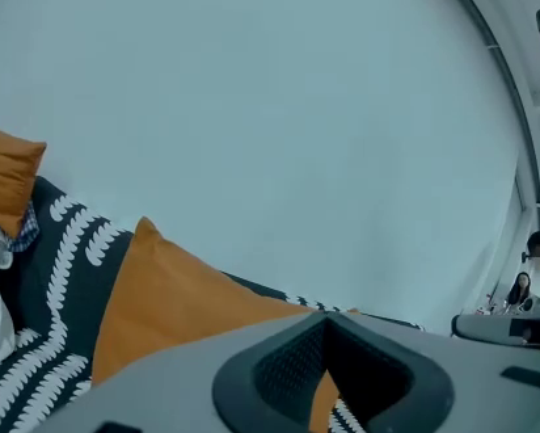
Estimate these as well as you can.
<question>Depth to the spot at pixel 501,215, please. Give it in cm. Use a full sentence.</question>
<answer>The range from the camera to the spot at pixel 501,215 is 86.9 centimeters.</answer>
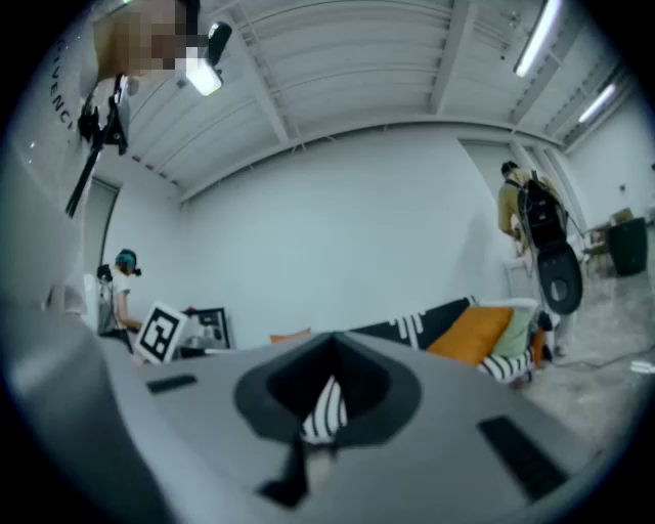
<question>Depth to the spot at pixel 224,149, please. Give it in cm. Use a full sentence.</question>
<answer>The range from the camera to the spot at pixel 224,149 is 152.8 centimeters.</answer>
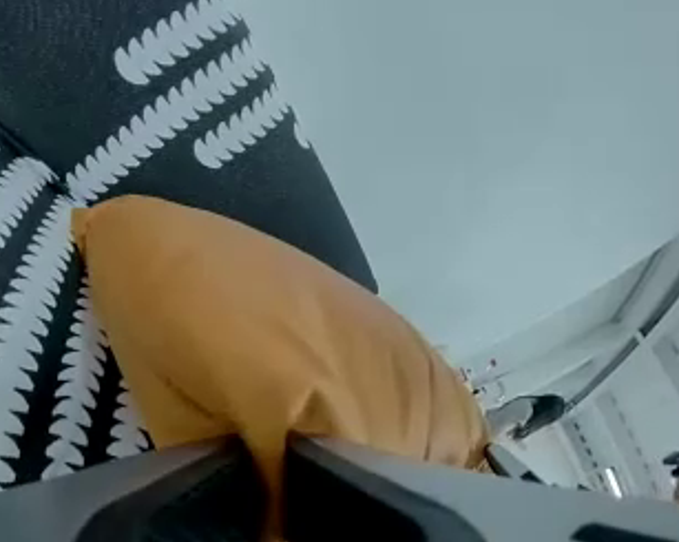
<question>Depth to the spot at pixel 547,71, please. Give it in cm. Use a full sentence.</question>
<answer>The range from the camera to the spot at pixel 547,71 is 57.2 centimeters.</answer>
